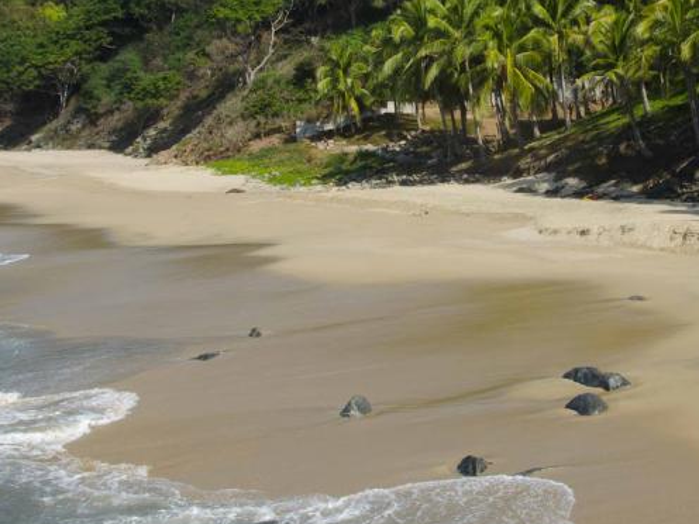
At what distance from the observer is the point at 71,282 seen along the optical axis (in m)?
25.9

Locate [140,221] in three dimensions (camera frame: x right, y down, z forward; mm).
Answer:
(-7250, -1481, 39315)

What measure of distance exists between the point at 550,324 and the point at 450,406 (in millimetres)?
4629

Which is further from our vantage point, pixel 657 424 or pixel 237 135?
pixel 237 135

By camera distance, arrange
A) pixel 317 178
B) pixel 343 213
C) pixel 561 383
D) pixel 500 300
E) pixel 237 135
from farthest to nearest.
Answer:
pixel 237 135, pixel 317 178, pixel 343 213, pixel 500 300, pixel 561 383

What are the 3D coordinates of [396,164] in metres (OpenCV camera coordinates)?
(2.38, -4.85, 53.25)

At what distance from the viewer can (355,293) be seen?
21.7 m

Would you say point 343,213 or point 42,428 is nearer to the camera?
point 42,428

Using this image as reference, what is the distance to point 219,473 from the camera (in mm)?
11338

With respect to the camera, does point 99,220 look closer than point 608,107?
Yes

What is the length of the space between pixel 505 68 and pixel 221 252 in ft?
65.0

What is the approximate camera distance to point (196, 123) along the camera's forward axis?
77440 millimetres

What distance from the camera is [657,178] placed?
3566 cm

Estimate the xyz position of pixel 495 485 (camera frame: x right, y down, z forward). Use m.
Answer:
(1.33, 1.99, 9.83)

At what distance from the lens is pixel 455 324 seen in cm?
1764

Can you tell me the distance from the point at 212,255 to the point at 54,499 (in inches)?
730

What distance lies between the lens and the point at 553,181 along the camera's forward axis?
129ft

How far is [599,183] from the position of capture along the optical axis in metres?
37.8

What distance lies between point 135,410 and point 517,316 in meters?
6.62

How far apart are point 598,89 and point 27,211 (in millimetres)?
29459

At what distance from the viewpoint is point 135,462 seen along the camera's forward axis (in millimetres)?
11959

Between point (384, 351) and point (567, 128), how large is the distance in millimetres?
35336

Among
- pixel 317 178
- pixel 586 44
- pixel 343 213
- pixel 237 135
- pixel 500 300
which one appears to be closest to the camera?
pixel 500 300
